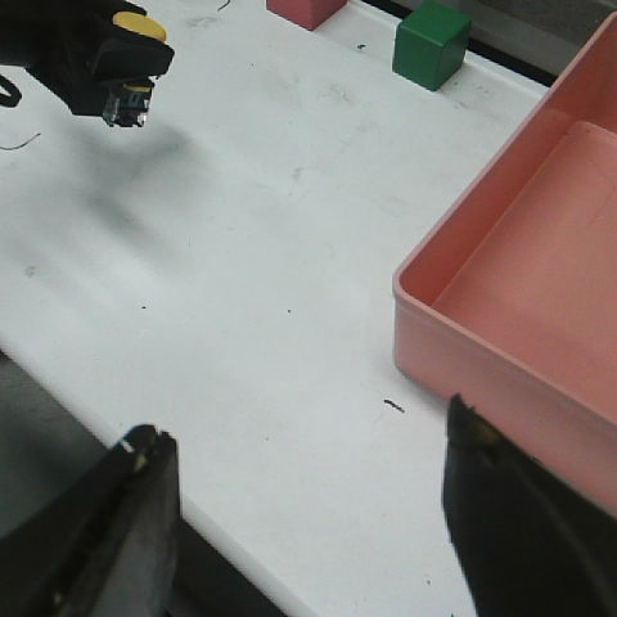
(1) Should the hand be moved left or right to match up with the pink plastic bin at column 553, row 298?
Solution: right
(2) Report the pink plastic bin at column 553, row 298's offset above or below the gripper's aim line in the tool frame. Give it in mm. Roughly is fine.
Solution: down 93 mm
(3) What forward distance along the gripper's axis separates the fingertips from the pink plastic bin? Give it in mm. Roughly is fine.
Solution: 330 mm
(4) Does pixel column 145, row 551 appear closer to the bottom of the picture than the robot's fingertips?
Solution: yes
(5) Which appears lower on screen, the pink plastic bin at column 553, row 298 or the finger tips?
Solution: the finger tips
